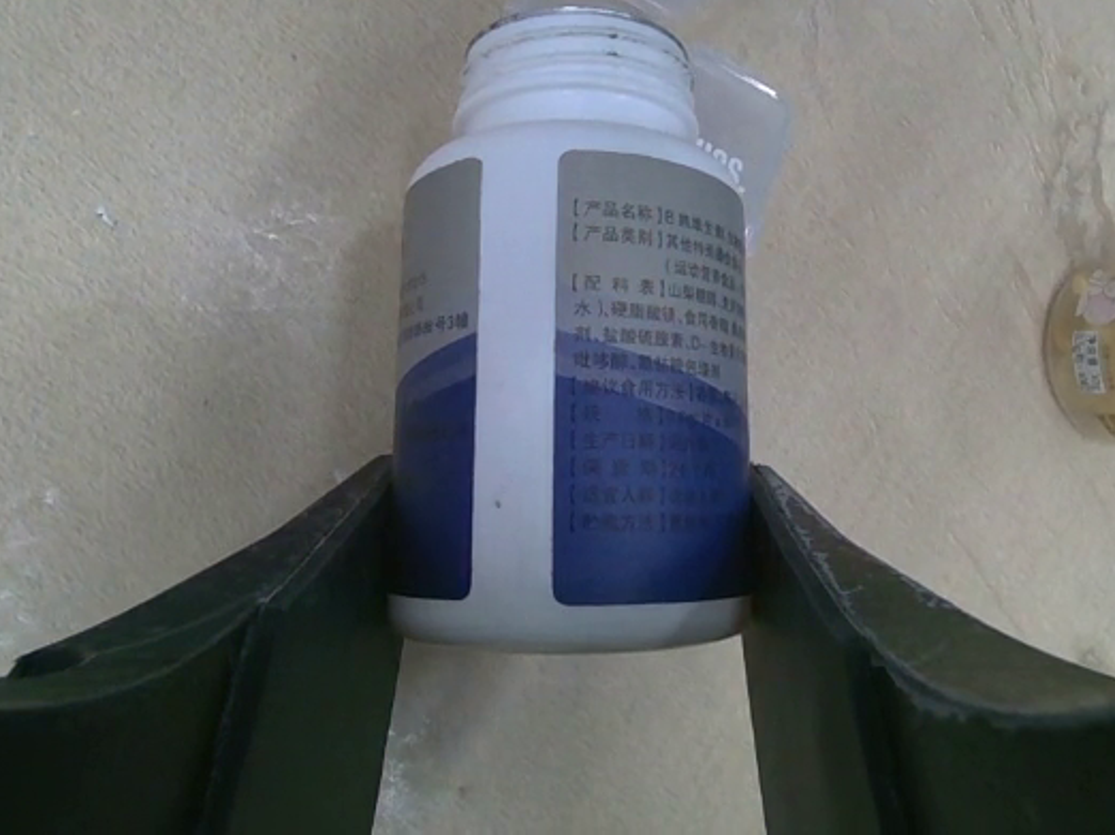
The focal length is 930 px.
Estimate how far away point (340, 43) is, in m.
0.17
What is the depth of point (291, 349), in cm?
16.0
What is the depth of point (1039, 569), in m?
0.23
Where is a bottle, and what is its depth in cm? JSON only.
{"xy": [569, 483], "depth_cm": 10.8}
